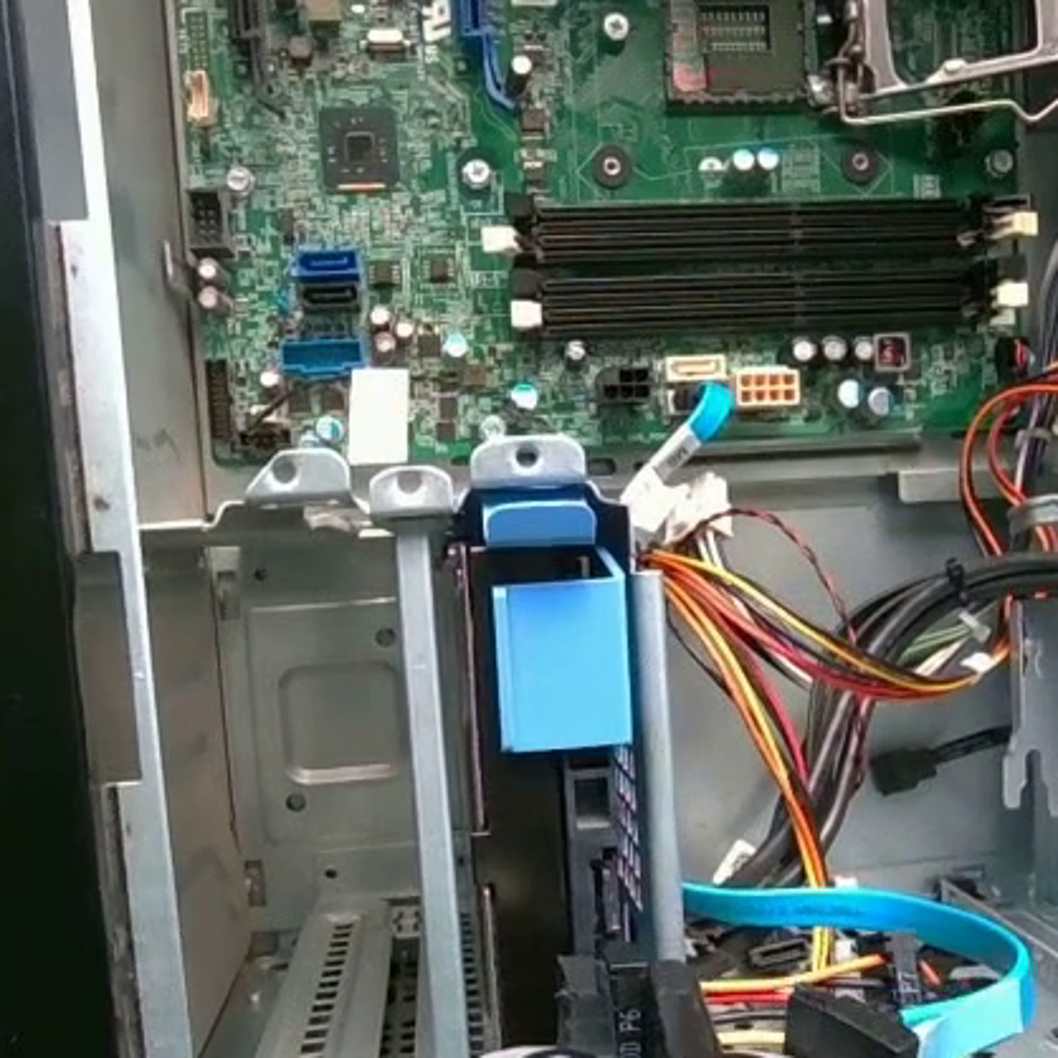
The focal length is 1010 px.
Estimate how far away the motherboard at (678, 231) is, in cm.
28.1
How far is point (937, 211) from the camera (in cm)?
29.3
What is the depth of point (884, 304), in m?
0.293
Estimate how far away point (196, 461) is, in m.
0.274
